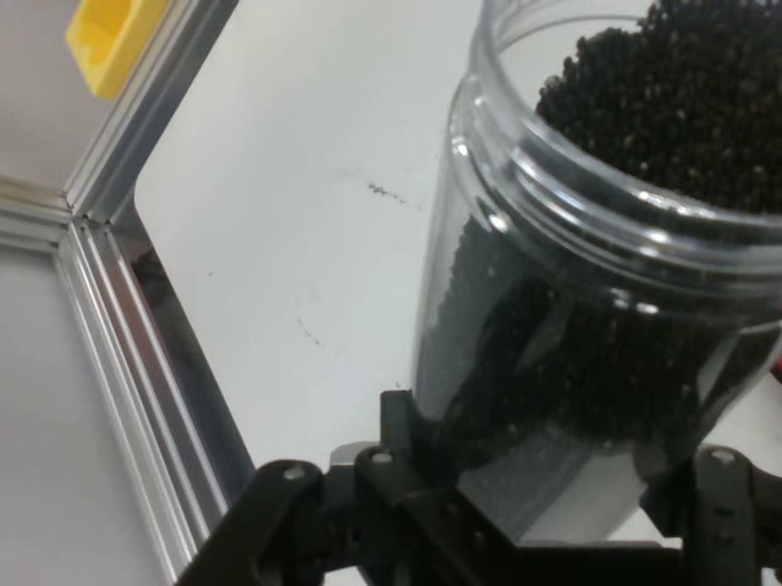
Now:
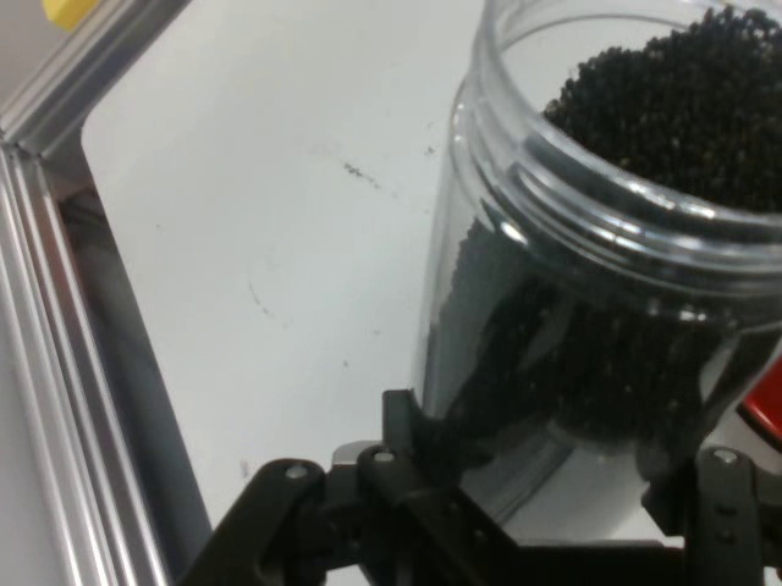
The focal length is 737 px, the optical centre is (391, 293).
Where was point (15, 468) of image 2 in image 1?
[120, 523]
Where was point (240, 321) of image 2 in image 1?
[294, 356]
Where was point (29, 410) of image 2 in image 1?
[127, 466]
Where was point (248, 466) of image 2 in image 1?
hidden
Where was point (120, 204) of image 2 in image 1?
[175, 258]
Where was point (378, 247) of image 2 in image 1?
[411, 263]
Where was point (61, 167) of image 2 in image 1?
[131, 229]
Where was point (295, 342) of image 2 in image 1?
[347, 370]
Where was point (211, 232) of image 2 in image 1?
[258, 273]
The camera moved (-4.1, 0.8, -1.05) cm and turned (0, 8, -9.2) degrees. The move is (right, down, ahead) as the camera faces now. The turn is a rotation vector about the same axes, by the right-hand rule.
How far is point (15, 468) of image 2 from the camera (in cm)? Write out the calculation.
Same point in image 1: (120, 523)
Lens distortion: small
Corrected for the turn = (120, 523) rotated by (0, -8, 9.2) degrees = (-40, 481)
Parallax in x = -40 - 15 = -55 px
Pixels from centre = -40 - 391 = -431 px
Depth = (focal length * move right - pixels from centre * move ahead) / parallax = (737 * (-4.1) - (-431) * (-1.05)) / (-55) = (-3021.7 - 452.55) / (-55) = -3474.25 / (-55) = 63.2 cm
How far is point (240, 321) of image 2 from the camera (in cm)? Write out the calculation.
Same point in image 1: (294, 356)
Lens distortion: small
Corrected for the turn = (294, 356) rotated by (0, -8, 9.2) degrees = (178, 333)
Parallax in x = 178 - 240 = -62 px
Pixels from centre = 178 - 391 = -213 px
Depth = (focal length * move right - pixels from centre * move ahead) / parallax = (737 * (-4.1) - (-213) * (-1.05)) / (-62) = (-3021.7 - 223.65) / (-62) = -3245.35 / (-62) = 52.3 cm
